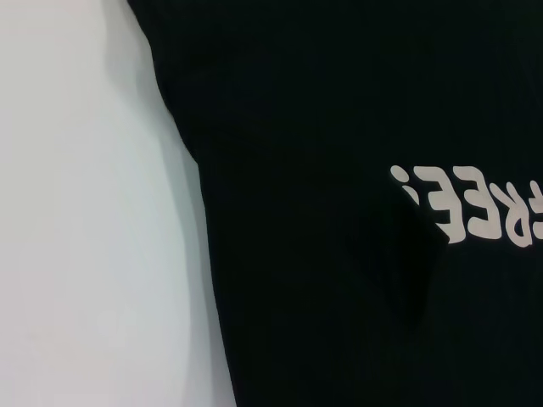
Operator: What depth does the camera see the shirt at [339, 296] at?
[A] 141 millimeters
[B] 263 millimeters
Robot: [B] 263 millimeters
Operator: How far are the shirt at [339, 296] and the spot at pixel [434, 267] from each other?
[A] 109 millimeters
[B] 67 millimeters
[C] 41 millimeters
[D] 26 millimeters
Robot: [B] 67 millimeters
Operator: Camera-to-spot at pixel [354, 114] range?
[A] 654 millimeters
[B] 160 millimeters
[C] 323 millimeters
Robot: [C] 323 millimeters
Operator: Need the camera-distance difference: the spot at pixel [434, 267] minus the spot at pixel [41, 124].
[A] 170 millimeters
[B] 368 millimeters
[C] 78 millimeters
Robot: [C] 78 millimeters
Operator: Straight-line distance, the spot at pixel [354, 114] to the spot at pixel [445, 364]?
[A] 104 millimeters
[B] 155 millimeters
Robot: [B] 155 millimeters
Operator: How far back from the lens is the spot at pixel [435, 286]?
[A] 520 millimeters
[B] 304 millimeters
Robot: [B] 304 millimeters
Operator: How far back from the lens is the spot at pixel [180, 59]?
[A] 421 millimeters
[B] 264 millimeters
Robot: [B] 264 millimeters
